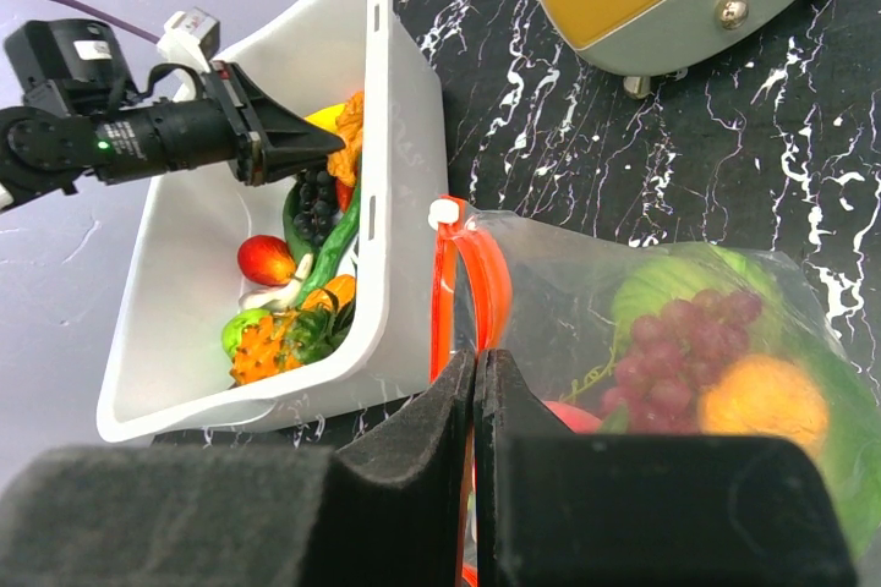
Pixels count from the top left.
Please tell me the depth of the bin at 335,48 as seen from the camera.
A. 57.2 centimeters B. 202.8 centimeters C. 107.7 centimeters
A. 57.2 centimeters
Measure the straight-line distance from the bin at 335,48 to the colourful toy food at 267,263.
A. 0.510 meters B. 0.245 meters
B. 0.245 meters
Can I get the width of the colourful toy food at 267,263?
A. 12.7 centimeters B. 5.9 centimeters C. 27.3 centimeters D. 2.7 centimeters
B. 5.9 centimeters
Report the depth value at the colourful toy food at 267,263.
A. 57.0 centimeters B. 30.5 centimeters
A. 57.0 centimeters
